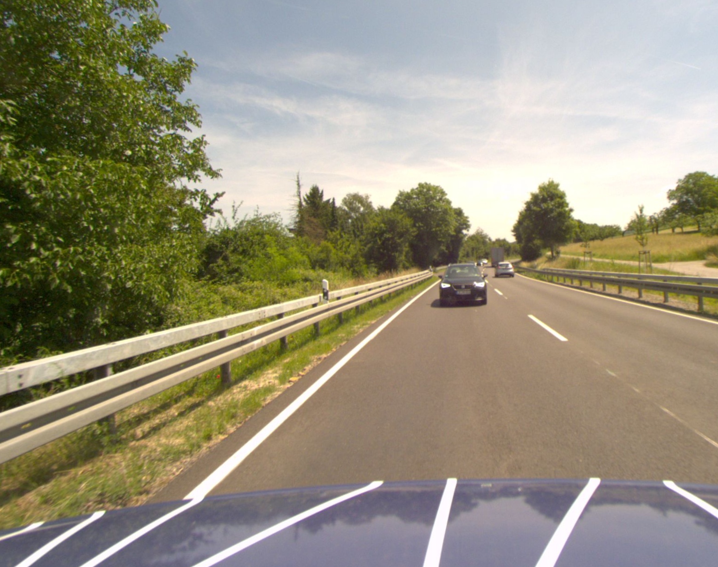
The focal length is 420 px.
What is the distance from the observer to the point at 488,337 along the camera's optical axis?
896cm

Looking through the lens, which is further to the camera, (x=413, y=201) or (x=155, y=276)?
(x=413, y=201)

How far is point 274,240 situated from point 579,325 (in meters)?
23.7

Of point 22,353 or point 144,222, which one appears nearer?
point 144,222

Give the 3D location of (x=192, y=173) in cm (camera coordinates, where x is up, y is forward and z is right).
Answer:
(274, 1158, -388)

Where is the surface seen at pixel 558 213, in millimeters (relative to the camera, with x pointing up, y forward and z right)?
(8594, 47341, 24534)

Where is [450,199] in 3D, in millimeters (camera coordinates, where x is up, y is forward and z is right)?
(13761, 66908, 15498)

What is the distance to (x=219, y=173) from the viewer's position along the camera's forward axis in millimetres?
13737

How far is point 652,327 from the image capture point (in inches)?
345

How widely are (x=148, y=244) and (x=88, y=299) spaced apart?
152 inches

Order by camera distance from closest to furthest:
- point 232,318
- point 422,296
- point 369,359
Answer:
point 369,359
point 232,318
point 422,296

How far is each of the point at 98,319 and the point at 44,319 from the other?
37.6 inches

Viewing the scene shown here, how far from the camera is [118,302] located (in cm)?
1284

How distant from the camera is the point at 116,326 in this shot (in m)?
11.7

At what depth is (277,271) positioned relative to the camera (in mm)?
27580

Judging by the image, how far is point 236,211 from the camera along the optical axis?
99.2 feet

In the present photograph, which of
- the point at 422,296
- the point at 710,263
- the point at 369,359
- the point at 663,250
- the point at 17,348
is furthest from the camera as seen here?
the point at 663,250

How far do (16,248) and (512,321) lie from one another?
10146 millimetres

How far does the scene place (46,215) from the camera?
8418 mm

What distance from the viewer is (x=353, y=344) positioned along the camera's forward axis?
370 inches

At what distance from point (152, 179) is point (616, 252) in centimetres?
5558

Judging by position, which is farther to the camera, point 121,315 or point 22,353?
point 121,315

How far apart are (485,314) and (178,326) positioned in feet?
30.9
